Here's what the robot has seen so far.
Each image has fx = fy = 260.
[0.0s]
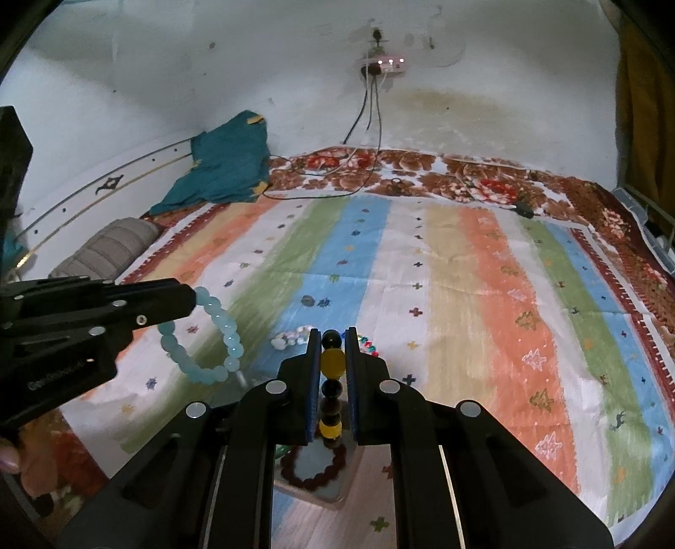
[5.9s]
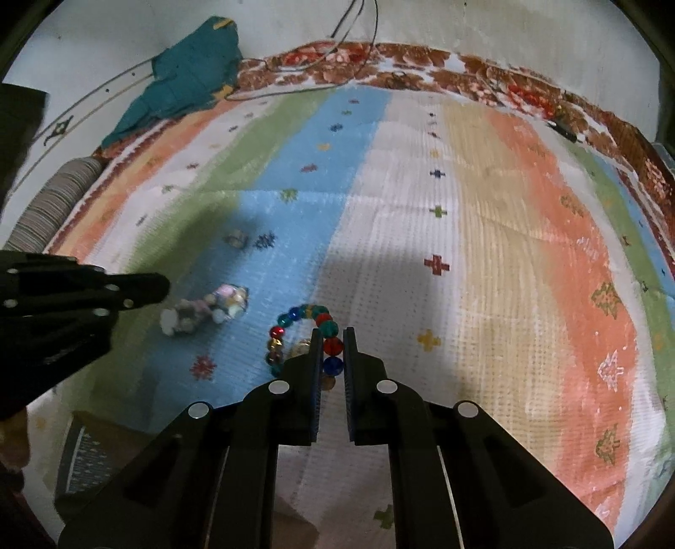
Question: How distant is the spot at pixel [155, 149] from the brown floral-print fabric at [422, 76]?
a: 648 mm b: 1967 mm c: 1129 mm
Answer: a

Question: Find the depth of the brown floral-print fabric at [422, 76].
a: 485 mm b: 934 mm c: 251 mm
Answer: a

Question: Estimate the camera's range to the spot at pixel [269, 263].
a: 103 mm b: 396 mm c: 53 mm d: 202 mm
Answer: d

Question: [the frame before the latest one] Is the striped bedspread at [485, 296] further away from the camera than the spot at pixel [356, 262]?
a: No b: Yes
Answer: a

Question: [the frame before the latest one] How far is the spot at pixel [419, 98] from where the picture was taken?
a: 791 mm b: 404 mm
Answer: a

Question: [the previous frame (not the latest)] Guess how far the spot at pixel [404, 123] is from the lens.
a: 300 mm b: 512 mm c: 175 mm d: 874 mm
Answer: d

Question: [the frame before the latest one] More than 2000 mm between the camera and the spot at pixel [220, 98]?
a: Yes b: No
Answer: b

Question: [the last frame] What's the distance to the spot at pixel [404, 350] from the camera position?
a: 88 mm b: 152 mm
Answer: b

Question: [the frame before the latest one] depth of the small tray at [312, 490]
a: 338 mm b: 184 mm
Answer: b

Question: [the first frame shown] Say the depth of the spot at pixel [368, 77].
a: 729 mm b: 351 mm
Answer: a

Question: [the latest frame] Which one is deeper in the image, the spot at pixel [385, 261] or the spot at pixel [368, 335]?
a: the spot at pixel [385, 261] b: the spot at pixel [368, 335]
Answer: a

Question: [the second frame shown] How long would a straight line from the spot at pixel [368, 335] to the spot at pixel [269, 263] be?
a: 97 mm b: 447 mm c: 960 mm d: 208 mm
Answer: a

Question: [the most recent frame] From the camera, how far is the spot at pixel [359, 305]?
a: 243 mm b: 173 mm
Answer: b

